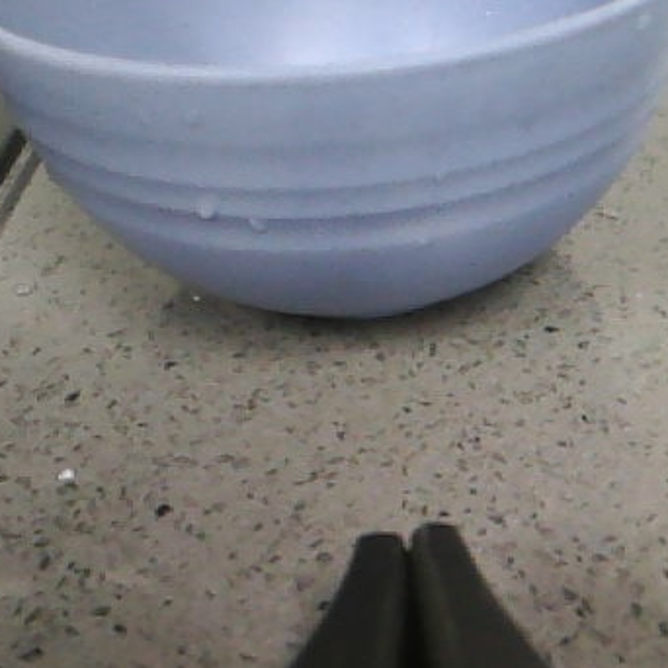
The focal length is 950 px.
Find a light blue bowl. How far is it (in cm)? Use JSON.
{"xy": [340, 104], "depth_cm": 14.1}
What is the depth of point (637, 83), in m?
0.165
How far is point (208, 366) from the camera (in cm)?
20.5
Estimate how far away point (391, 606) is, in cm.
9.3
